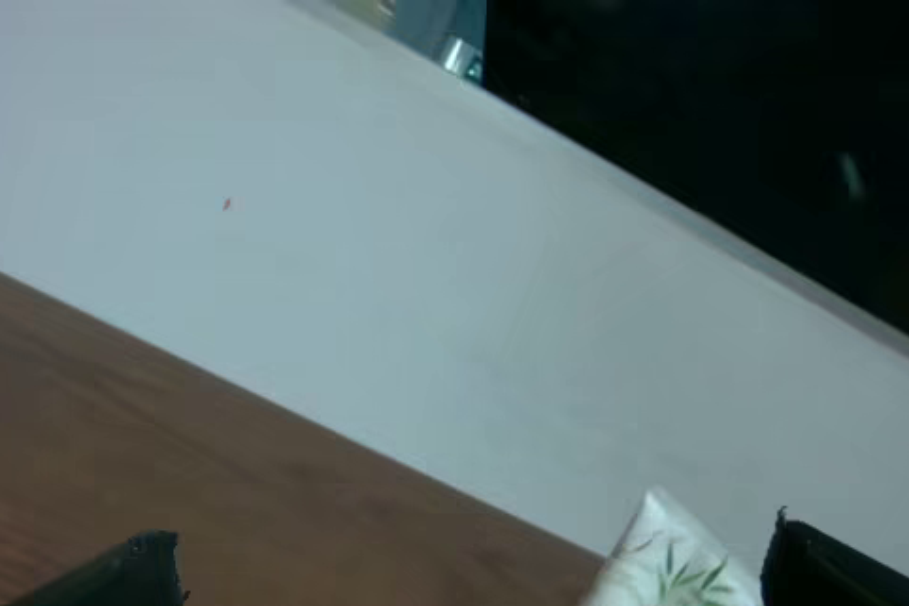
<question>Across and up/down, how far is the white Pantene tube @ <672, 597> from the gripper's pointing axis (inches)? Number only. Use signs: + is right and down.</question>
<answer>(+4.0, +6.6)</answer>
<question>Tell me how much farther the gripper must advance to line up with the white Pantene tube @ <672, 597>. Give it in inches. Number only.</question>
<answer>5.4</answer>
